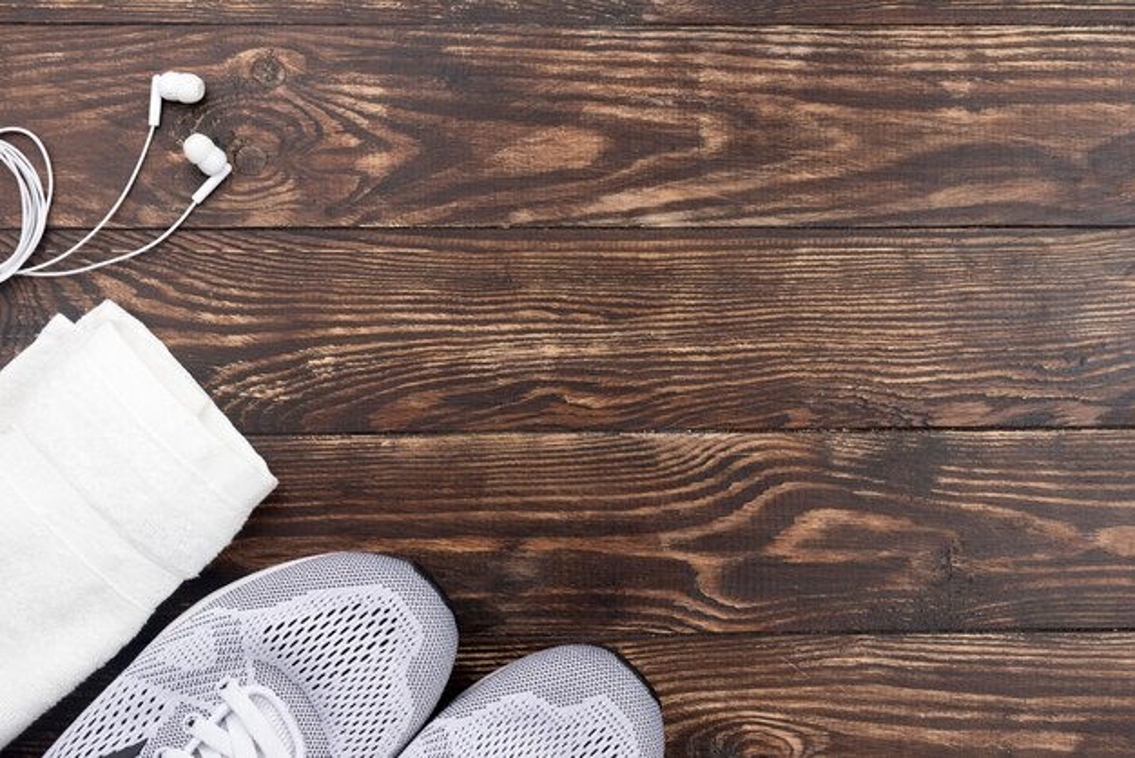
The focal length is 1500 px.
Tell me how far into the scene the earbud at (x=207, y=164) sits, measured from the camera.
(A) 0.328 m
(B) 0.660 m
(B)

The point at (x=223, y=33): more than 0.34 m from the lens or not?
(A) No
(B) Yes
(B)

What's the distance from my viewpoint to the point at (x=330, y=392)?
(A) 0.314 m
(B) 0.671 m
(B)

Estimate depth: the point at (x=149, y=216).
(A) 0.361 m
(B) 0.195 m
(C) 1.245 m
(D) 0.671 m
(D)

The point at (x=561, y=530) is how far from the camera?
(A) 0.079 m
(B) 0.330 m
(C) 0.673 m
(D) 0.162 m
(C)

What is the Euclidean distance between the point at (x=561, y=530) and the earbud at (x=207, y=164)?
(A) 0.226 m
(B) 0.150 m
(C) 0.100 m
(A)

